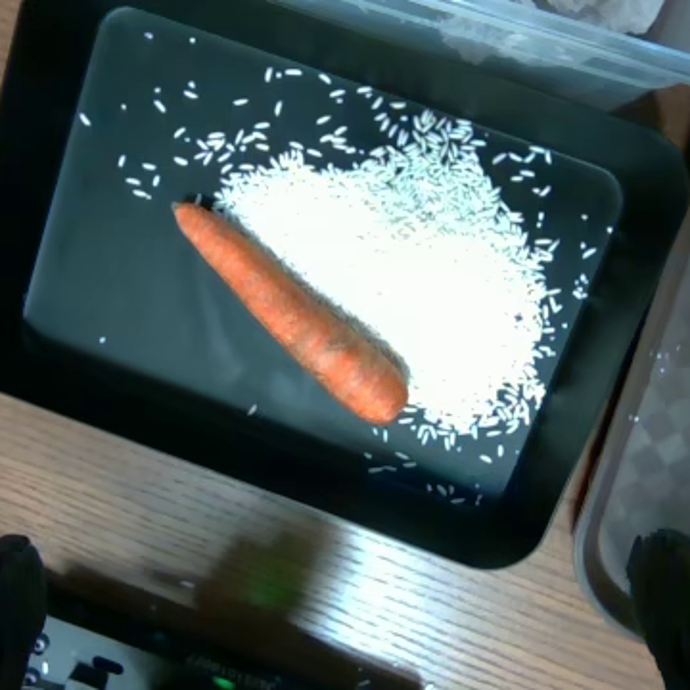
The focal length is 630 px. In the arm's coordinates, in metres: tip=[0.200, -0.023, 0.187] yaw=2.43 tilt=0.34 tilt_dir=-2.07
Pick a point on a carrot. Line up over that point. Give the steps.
Carrot: pixel (355, 372)
Where the gripper would land: (359, 375)
Offset right in the picture: about -0.002 m
Offset up in the picture: about 0.001 m
Picture right, in the arm's axes = (cos(yaw), sin(yaw)) = (cos(2.43), sin(2.43)) = (-0.757, 0.653)
Picture up, in the arm's axes = (-sin(yaw), cos(yaw)) = (-0.653, -0.757)
Move = offset right * picture right + offset up * picture up = -0.002 * (-0.757, 0.653) + 0.001 * (-0.653, -0.757) = (0.001, -0.002) m
New position = tip + move = (0.200, -0.023) + (0.001, -0.002) = (0.201, -0.025) m
Distance to move = sqrt(0.001^2 + (-0.002)^2) = 0.002 m
Lined up already (within 0.02 m)? 0.002 < 0.02, so yes
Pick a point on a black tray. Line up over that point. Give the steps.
Black tray: pixel (27, 319)
Where the gripper would land: (359, 375)
Offset right in the picture: about -0.164 m
Offset up in the picture: about 0.018 m
Picture right, in the arm's axes = (cos(yaw), sin(yaw)) = (cos(2.43), sin(2.43)) = (-0.757, 0.653)
Picture up, in the arm's axes = (-sin(yaw), cos(yaw)) = (-0.653, -0.757)
Move = offset right * picture right + offset up * picture up = -0.164 * (-0.757, 0.653) + 0.018 * (-0.653, -0.757) = (0.112, -0.121) m
New position = tip + move = (0.200, -0.023) + (0.112, -0.121) = (0.312, -0.144) m
Distance to move = sqrt(0.112^2 + (-0.121)^2) = 0.165 m
Lined up already (within 0.02 m)? 0.165 >= 0.02, so no
